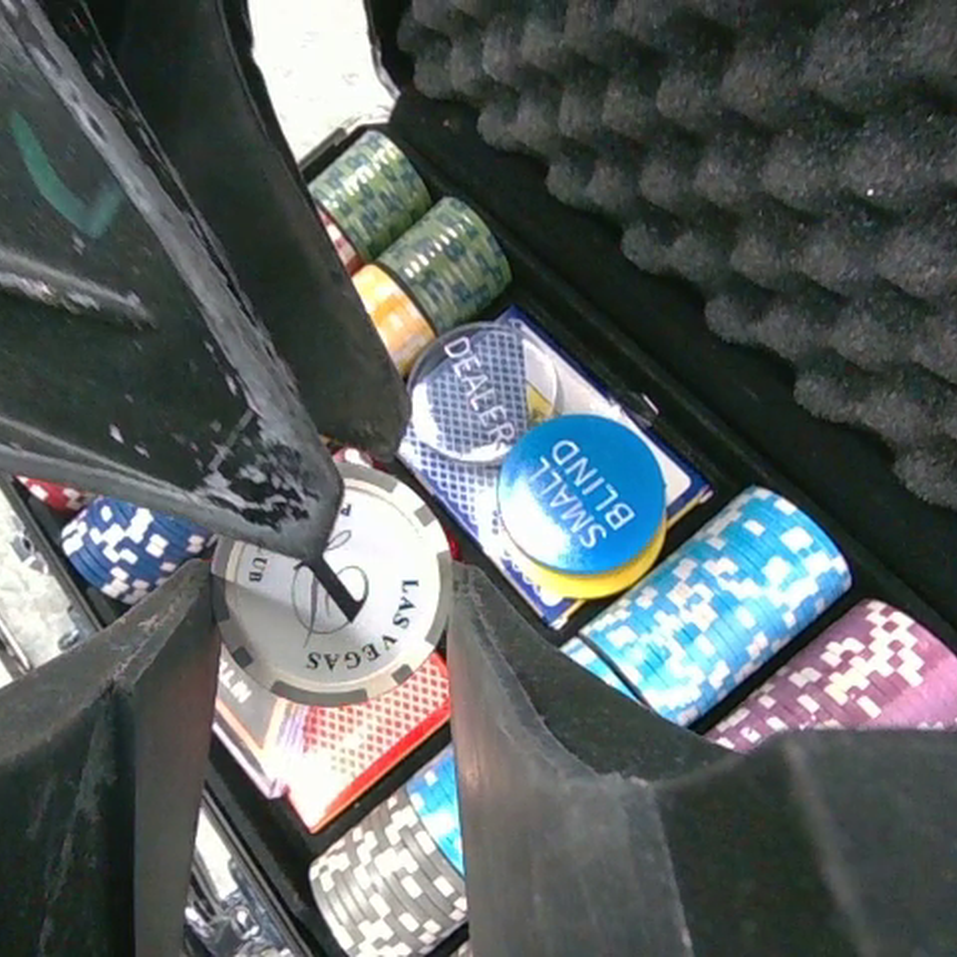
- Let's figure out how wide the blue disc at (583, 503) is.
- around 5 cm
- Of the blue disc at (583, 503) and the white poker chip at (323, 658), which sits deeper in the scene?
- the blue disc
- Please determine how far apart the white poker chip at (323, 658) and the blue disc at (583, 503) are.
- around 14 cm
